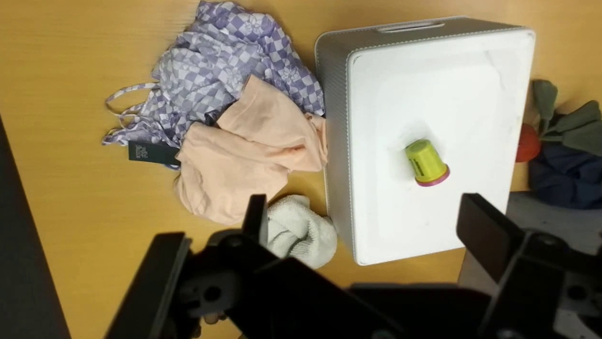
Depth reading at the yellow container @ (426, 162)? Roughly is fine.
About 0.48 m
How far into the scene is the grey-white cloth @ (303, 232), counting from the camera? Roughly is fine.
About 0.68 m
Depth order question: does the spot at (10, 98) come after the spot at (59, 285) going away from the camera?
No
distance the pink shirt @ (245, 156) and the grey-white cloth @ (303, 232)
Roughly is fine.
About 0.21 m
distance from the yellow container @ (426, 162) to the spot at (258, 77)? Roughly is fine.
About 0.27 m
